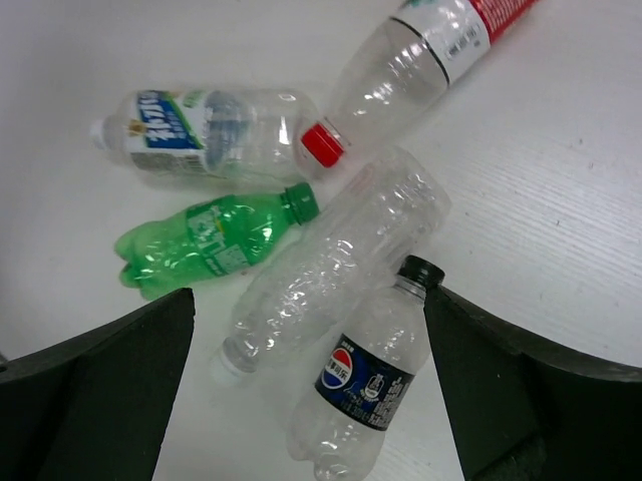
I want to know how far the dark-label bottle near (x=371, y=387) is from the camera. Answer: Roughly 241 millimeters.
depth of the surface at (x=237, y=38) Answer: It's roughly 356 millimeters from the lens.
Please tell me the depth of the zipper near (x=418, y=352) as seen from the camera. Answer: I can't find the zipper in this picture.
